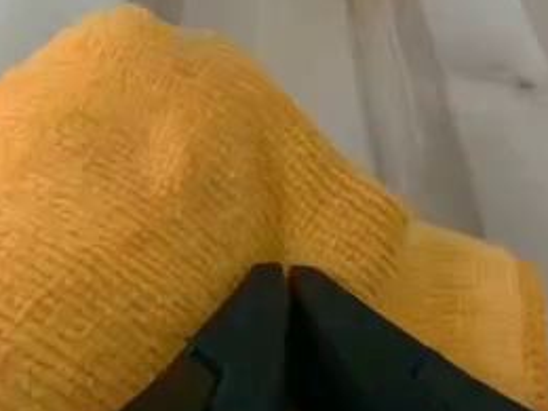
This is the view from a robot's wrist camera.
farther object (pixel (519, 68) | pixel (266, 365)) = Pixel (519, 68).
pixel (11, 357) camera distance = 86mm.
depth at pixel (308, 26) = 214mm.
range to pixel (53, 9) = 212mm.
pixel (11, 357) distance from pixel (350, 378) = 44mm.
pixel (359, 397) / pixel (266, 365) distance = 10mm.
Distance (pixel (308, 26), pixel (53, 9)) = 82mm.
